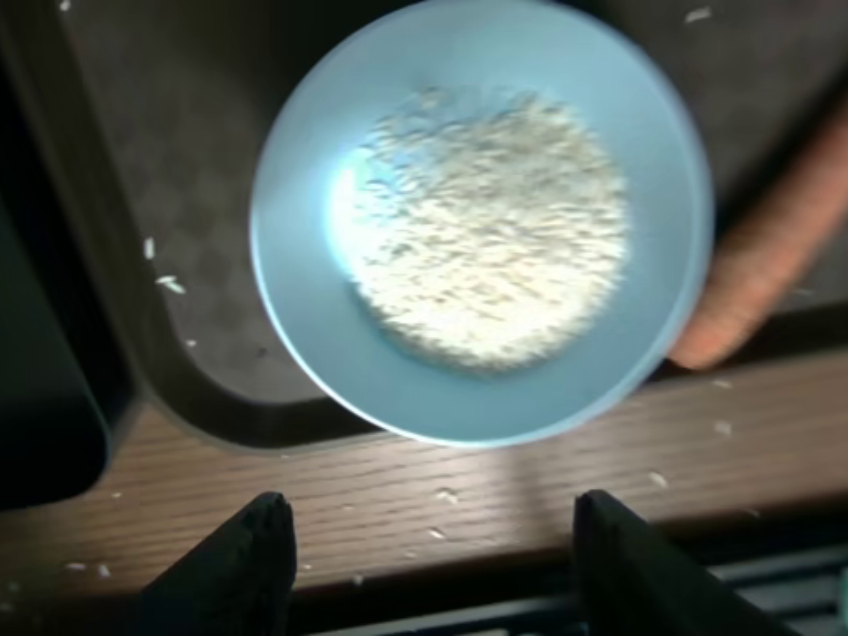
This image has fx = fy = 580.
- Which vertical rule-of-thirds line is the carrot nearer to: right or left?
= right
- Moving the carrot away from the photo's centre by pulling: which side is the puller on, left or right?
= right
